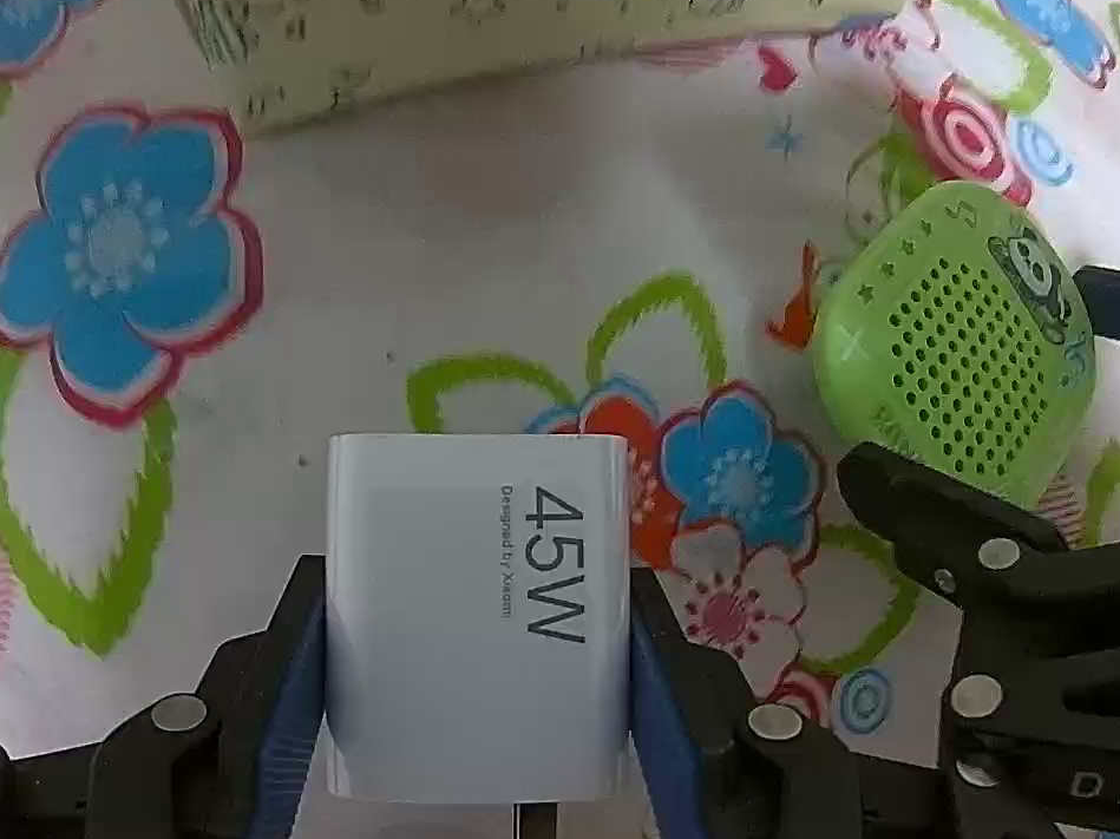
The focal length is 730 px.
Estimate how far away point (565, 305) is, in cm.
16.9
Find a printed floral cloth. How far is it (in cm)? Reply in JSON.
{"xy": [46, 341], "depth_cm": 16.6}
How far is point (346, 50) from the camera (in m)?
0.15
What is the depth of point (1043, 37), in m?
0.20
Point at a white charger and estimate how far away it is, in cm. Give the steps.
Location: (478, 559)
Edge pixels: (327, 618), (627, 621)
Size in pixels = √((627 - 327)² + (621 - 618)²) = 300 px
True size ≈ 4.3 cm
Distance from the camera = focal length · true size / size in pixels = 730 · 4.3 / 300 = 10.5 cm
